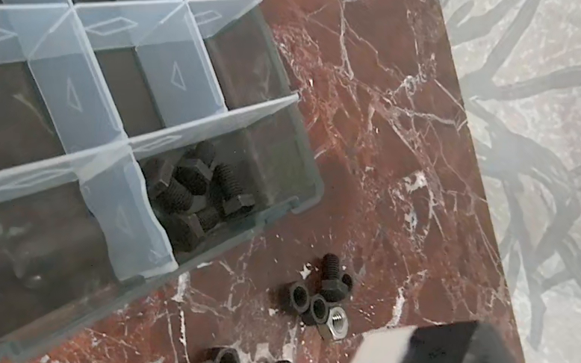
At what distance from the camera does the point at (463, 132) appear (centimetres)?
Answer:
70.4 cm
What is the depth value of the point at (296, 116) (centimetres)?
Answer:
35.6 cm
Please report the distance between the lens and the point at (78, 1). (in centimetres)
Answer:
30.3 cm
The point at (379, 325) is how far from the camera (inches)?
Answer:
17.7 in
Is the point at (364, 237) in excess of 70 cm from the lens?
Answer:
no
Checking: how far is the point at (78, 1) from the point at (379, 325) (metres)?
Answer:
0.336 m
